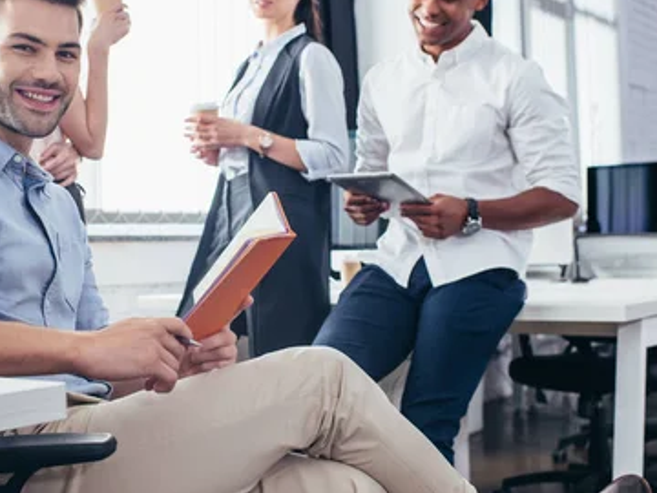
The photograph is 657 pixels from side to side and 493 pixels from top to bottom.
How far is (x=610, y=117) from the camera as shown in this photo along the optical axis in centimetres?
736

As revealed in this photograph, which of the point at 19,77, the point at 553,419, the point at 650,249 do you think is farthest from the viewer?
the point at 553,419

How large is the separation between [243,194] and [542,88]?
0.78m

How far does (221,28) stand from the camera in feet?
13.3

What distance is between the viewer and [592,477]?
3.64m

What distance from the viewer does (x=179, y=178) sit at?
3.86 metres

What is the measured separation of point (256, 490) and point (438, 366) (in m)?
0.97

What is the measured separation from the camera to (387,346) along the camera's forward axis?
7.55 ft

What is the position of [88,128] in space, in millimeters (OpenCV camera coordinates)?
(-540, -265, 2372)

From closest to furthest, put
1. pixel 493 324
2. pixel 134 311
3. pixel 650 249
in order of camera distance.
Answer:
pixel 493 324
pixel 134 311
pixel 650 249

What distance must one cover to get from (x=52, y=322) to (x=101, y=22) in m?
1.08

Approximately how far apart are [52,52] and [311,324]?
1322 millimetres

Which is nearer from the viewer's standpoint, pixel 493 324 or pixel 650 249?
pixel 493 324

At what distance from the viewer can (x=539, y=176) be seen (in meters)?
2.40

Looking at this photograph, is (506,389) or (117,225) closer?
(117,225)

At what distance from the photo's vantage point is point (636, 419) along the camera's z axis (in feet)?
8.28

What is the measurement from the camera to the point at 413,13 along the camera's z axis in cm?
251

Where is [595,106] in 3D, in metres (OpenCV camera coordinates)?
(1.77, -0.93, 7.22)

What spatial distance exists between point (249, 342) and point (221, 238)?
272 mm

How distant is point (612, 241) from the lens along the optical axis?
4.58 m

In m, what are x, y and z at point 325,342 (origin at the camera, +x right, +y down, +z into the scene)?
(-0.01, 0.21, 2.33)

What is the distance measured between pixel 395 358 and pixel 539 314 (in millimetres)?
352

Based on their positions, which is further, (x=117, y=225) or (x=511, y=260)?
(x=117, y=225)
